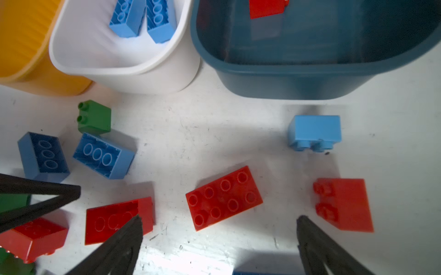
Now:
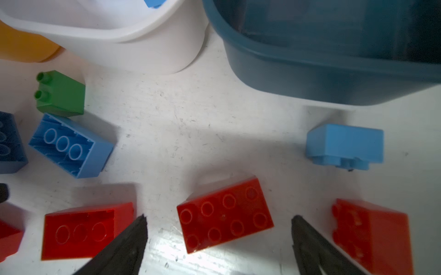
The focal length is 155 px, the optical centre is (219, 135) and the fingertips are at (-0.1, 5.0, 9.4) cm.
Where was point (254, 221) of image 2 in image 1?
[246, 199]
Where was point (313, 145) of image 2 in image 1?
[291, 135]
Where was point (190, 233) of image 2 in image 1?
[197, 213]
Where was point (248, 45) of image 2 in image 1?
[231, 68]
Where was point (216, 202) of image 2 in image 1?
[215, 187]
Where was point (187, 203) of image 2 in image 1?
[193, 190]
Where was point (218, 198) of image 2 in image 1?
[217, 184]
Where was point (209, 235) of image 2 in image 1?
[211, 214]
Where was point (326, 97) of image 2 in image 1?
[299, 96]
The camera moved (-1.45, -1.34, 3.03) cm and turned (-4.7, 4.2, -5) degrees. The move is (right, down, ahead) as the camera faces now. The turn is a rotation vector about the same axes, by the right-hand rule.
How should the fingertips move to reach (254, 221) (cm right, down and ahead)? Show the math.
In image 1: (246, 199)
Lens distortion: small
With the camera's turn undone = (246, 199) rotated by (4.7, -4.2, 5) degrees = (229, 186)
Shift in y = 186 - 221 = -35 px
Pixels from centre = 186 - 135 = 51 px
Depth = (focal length · move down - pixels from centre · move ahead) / shift = (155 · (-1.34) - 51 · 3.03) / (-35) = (-207.7 - 154.53) / (-35) = -362.23 / (-35) = 10.3 cm
Right of the camera ≈ 2.3 cm
Down from the camera ≈ 5.4 cm
Offset = (right, down, depth) - fingertips = (2.3, 5.4, 10.3) - (-0.1, 5.0, 9.4) = (2.4, 0.4, 0.9) cm
Between the fingers? maybe
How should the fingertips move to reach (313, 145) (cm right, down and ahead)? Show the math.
In image 1: (291, 135)
Lens distortion: small
With the camera's turn undone = (291, 135) rotated by (4.7, -4.2, 5) degrees = (278, 128)
Shift in x = 278 - 313 = -35 px
Pixels from centre = 278 - 219 = 59 px
Depth = (focal length · move right - pixels from centre · move ahead) / shift = (155 · (-1.45) - 59 · 3.03) / (-35) = (-224.75 - 178.77) / (-35) = -403.52 / (-35) = 11.5 cm
Right of the camera = (x - centre x) · depth / focal length = (313 - 219) · 11.5 / 155 = 7.0 cm
Down from the camera = (y - centre y) · depth / focal length = (145 - 135) · 11.5 / 155 = 0.7 cm
Offset = (right, down, depth) - fingertips = (7.0, 0.7, 11.5) - (-0.1, 5.0, 9.4) = (7.1, -4.3, 2.1) cm
Between the fingers? no
